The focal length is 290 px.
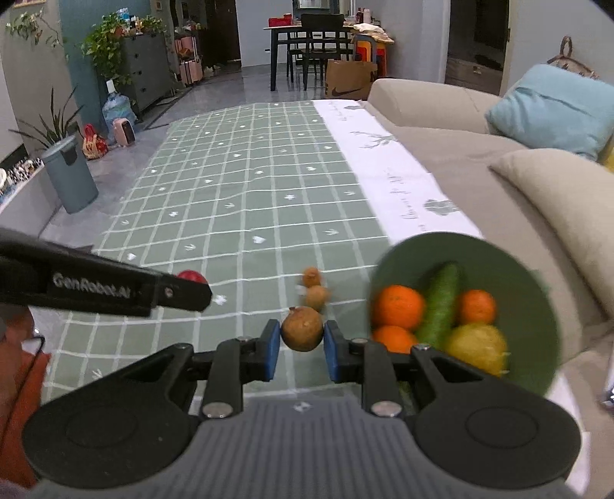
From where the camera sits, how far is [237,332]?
11.39 inches

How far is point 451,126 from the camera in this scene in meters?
0.759

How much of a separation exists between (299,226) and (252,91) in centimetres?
305.4

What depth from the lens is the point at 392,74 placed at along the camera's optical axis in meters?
2.304

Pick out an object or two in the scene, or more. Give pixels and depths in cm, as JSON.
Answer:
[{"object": "green bowl", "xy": [537, 307], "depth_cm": 21.2}]

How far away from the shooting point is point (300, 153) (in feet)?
1.890

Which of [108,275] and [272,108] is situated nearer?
[108,275]

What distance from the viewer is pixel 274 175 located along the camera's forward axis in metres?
0.511

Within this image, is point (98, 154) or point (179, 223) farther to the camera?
point (98, 154)

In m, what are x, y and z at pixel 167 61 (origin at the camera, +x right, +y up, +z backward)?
(-1.780, 2.576, -2.788)

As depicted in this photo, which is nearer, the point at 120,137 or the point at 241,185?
the point at 241,185

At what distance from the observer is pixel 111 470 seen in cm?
3.1

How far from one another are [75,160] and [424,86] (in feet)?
5.509

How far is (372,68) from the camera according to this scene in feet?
6.829

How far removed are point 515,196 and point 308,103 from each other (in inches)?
27.94

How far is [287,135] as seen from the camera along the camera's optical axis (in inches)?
25.82

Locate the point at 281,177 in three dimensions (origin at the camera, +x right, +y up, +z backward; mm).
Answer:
(-39, 148, -505)
